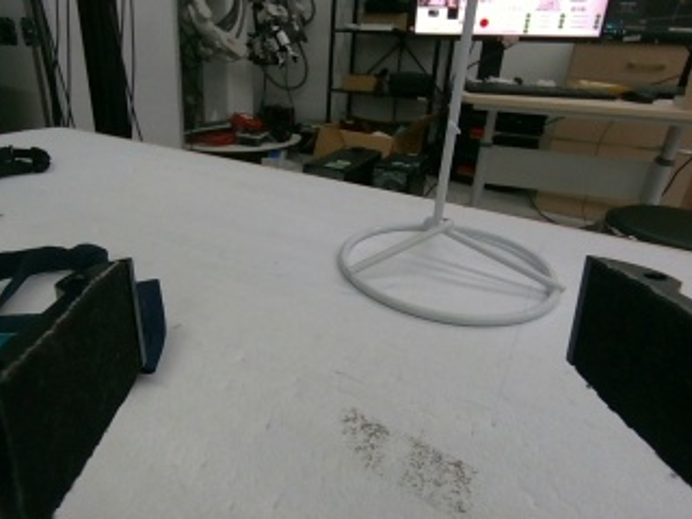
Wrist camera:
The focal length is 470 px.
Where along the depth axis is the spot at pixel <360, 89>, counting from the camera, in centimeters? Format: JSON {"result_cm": 316.9}
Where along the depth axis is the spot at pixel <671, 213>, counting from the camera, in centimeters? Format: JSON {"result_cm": 119.2}
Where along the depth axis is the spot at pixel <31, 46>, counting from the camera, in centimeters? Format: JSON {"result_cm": 188.3}
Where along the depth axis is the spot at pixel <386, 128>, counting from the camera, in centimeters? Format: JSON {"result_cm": 289.1}
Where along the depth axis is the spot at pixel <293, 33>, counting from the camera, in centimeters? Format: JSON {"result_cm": 320.5}
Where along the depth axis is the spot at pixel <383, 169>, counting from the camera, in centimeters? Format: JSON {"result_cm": 183.1}
